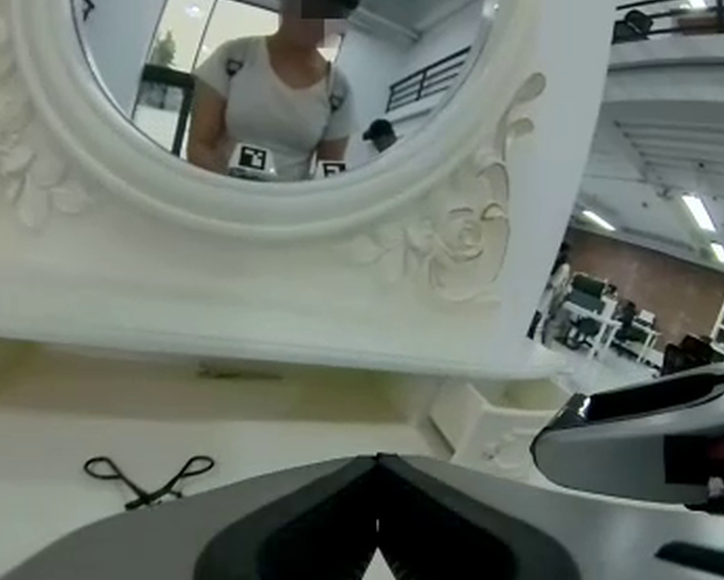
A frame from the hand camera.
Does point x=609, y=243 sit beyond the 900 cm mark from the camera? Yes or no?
No.

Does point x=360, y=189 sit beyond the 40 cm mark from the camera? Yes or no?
No.

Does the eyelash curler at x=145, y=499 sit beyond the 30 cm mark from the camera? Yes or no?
No.

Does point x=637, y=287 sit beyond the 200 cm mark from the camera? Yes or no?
Yes.

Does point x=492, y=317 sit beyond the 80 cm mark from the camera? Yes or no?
No.

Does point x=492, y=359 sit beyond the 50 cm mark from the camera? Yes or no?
No.

